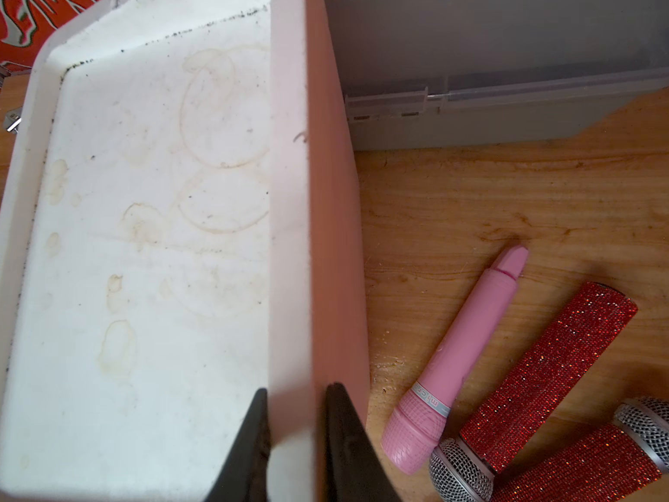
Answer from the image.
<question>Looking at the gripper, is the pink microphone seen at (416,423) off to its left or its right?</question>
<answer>right</answer>
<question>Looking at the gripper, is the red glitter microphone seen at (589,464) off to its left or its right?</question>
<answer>right</answer>
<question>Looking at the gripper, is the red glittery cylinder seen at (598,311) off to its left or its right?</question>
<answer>right</answer>
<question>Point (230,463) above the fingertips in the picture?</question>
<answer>no</answer>
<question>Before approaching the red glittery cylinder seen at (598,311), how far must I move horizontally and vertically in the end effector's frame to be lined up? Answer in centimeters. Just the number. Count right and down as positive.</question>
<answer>[26.2, 8.3]</answer>
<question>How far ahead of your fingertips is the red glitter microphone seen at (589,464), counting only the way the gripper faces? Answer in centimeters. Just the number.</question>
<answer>7.9</answer>
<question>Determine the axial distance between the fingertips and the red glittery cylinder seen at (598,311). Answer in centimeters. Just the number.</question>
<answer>14.2</answer>
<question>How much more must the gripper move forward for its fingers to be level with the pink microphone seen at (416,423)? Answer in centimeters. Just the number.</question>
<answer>11.2</answer>
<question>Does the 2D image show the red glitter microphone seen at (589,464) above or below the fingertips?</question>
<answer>below</answer>
